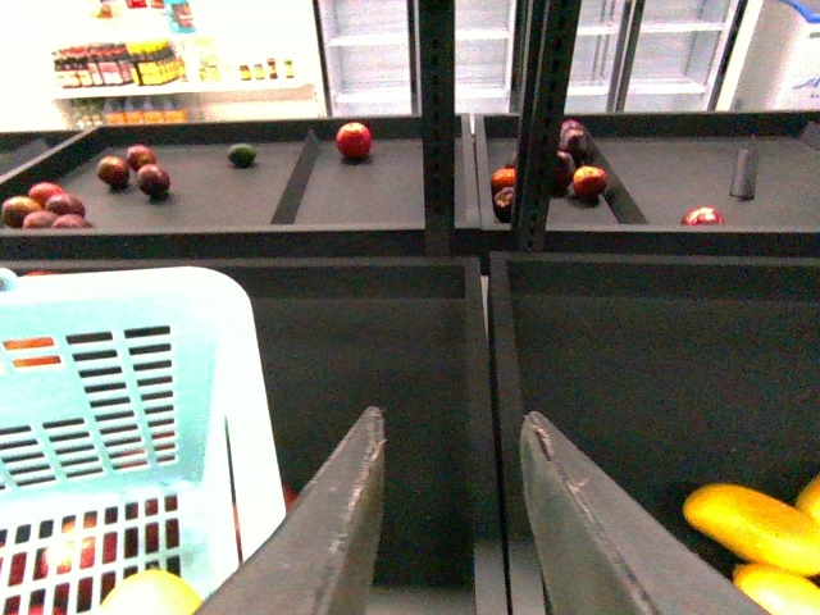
sideways offset the basket at <114, 383> vs gripper
[cm] Number only. Positive means right.
-21.6
how far away is the basket at <114, 383> from the camera in this shot
[cm] Number only.
35.6
